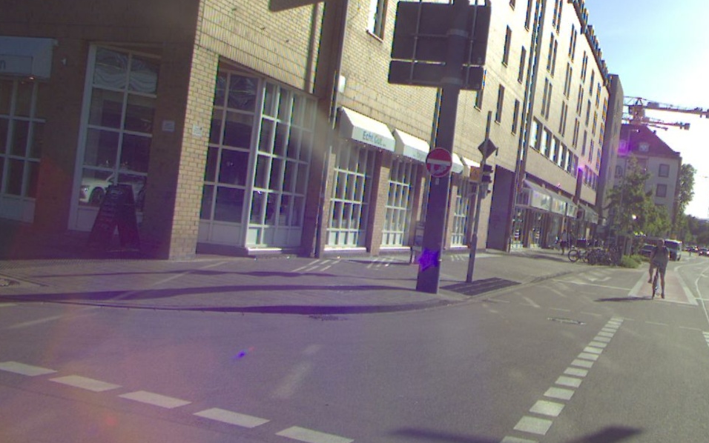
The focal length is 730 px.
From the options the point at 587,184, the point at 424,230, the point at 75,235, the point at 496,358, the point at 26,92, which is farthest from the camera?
the point at 587,184

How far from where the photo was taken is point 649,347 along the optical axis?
1112 cm

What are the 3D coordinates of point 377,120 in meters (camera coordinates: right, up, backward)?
(0.76, 2.87, -21.76)

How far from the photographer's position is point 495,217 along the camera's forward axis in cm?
4067

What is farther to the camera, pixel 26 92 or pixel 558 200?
pixel 558 200

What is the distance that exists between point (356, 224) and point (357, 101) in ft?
11.8

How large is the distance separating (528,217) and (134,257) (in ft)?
128

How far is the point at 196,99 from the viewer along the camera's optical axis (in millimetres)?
14309

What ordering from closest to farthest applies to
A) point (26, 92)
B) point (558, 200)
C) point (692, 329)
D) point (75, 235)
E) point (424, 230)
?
point (692, 329) < point (75, 235) < point (26, 92) < point (424, 230) < point (558, 200)

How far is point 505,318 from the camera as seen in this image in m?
13.0

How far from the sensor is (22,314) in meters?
8.66

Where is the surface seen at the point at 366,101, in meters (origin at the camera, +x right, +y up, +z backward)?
(0.40, 3.26, -20.88)

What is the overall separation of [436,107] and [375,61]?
5758 mm

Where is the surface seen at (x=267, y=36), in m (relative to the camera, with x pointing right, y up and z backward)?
(-1.77, 3.78, -16.12)

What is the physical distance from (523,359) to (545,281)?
16.4 metres

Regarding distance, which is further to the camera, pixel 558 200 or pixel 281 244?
pixel 558 200

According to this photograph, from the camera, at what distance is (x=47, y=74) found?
15963mm

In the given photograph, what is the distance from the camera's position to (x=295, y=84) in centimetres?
1754

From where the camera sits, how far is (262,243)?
57.1ft

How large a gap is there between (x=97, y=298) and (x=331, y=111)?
394 inches

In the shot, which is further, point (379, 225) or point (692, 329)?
point (379, 225)

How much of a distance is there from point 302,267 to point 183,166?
11.9 ft

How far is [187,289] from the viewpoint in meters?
11.5
